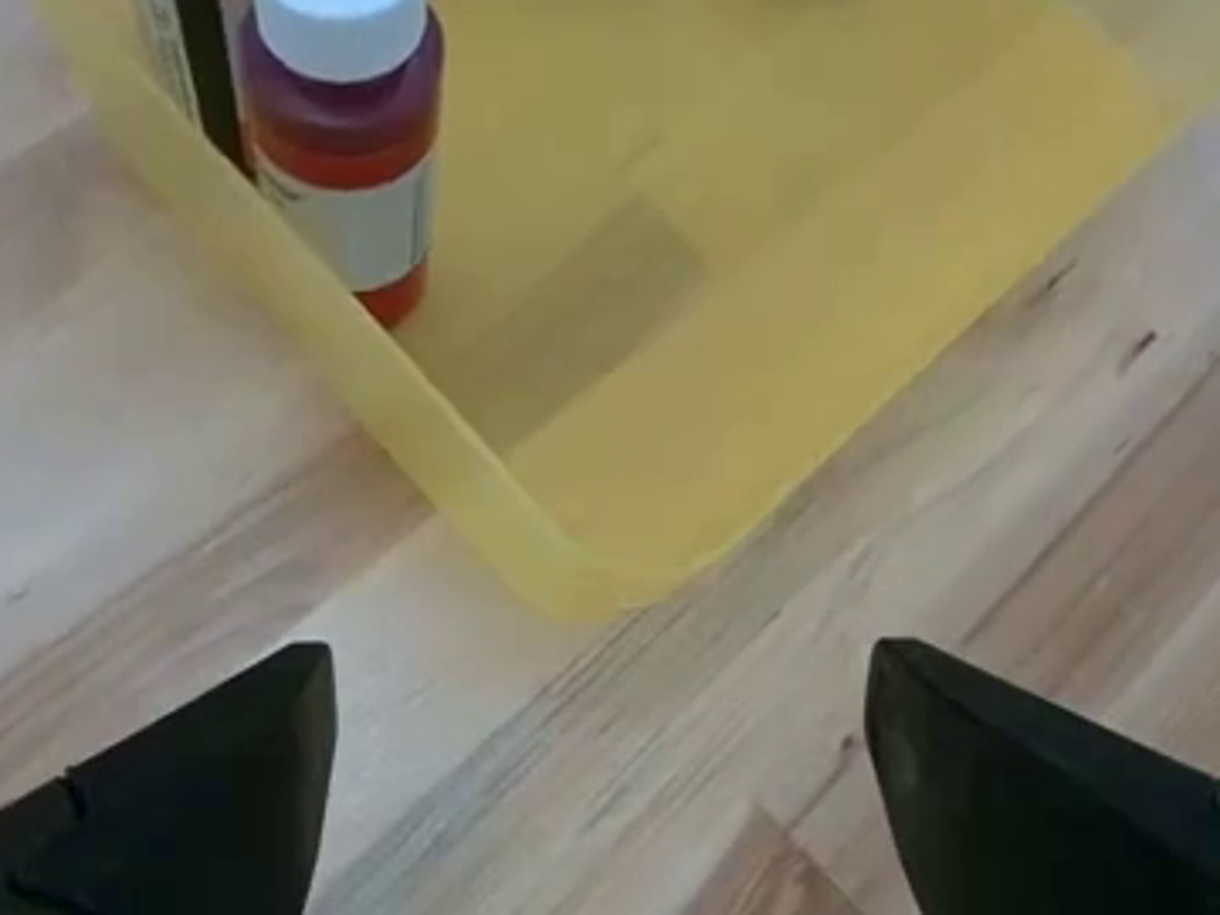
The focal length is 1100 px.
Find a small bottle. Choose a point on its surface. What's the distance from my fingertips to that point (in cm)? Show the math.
Where the fingertips would meet: at (611, 698), depth ≈ 11.0 cm
Small bottle: at (340, 38), depth ≈ 16.0 cm
Forward = object depth − fingertip depth = 16.0 − 11.0 = 5.0 cm
Right of the fingertips ≈ -3.5 cm
Down from the fingertips ≈ -8.8 cm
Total distance = √(forward² + right² + down²) = √(5.0² + (-3.5)² + (-8.8)²) = 10.7 cm
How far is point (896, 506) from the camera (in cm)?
25.3
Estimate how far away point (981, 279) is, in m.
0.28
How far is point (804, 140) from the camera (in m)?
0.28
